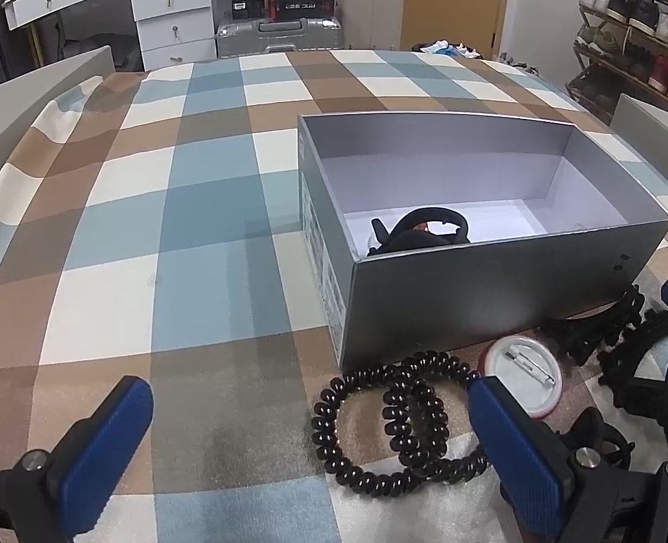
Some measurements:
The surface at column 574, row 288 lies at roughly 14.4 cm from the camera.
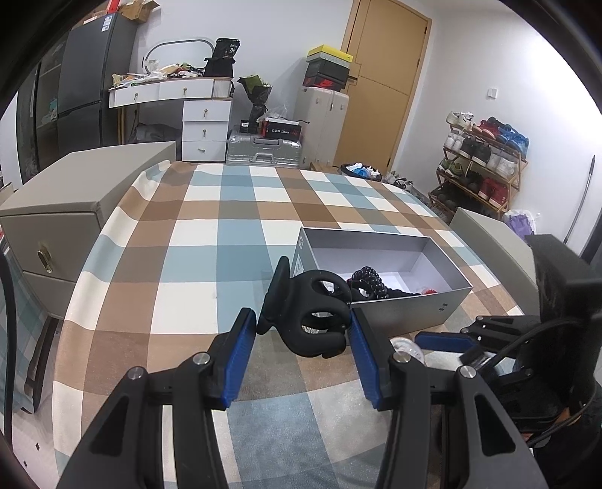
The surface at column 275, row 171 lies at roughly 52.3 cm from the camera.
